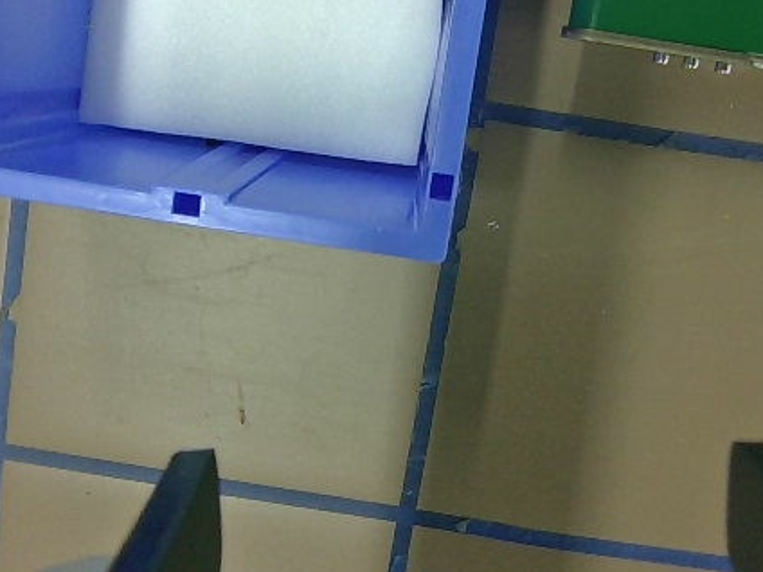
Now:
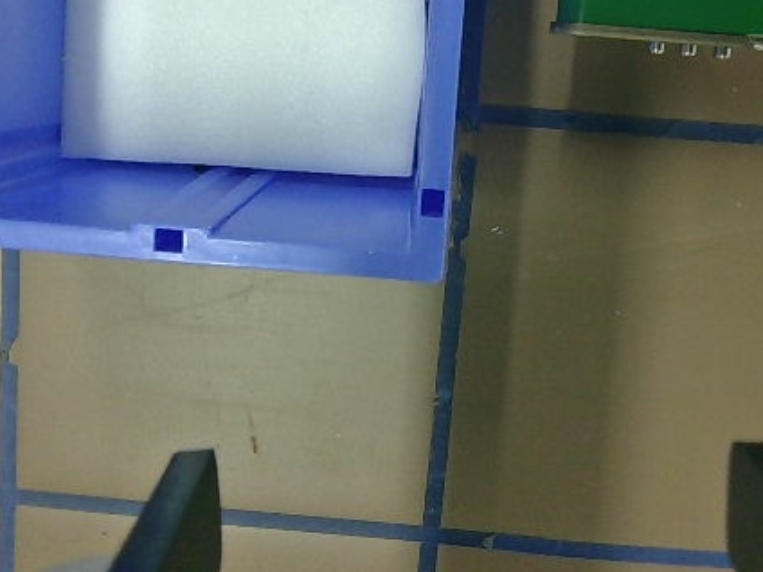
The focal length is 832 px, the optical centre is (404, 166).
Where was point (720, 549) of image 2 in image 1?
[691, 548]
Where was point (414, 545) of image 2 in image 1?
[389, 525]
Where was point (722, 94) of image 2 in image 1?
[719, 109]
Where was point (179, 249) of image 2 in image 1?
[196, 213]
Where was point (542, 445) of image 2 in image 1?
[521, 435]
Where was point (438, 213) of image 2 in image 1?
[446, 196]
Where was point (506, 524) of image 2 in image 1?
[480, 510]
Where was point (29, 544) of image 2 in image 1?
[13, 499]
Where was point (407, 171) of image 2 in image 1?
[413, 160]
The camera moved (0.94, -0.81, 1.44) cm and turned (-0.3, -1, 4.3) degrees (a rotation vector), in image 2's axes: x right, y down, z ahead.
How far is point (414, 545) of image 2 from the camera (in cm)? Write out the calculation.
Match in image 1: (389, 525)
Lens distortion: small
With the camera's turn undone = (389, 525) rotated by (0.3, 1, -4.3) degrees = (430, 519)
Shift in y = 519 − 545 = -26 px
Pixels from centre = 519 − 166 = 353 px
Depth = (focal length × move down − pixels from centre × move ahead) ÷ shift = (832 × (-0.81) − 353 × 1.44) ÷ (-26) = (-673.92 − 508.32) ÷ (-26) = -1182.24 ÷ (-26) = 45.5 cm
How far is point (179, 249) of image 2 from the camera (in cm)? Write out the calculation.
Match in image 1: (196, 213)
Lens distortion: small
With the camera's turn undone = (196, 213) rotated by (0.3, 1, -4.3) degrees = (215, 223)
Shift in x = 215 − 179 = 36 px
Pixels from centre = 215 − 404 = -189 px
Depth = (focal length × move right − pixels from centre × move ahead) ÷ shift = (832 × 0.94 − (-189) × 1.44) ÷ 36 = (782.08 − (-272.16)) ÷ 36 = 1054.24 ÷ 36 = 29.3 cm
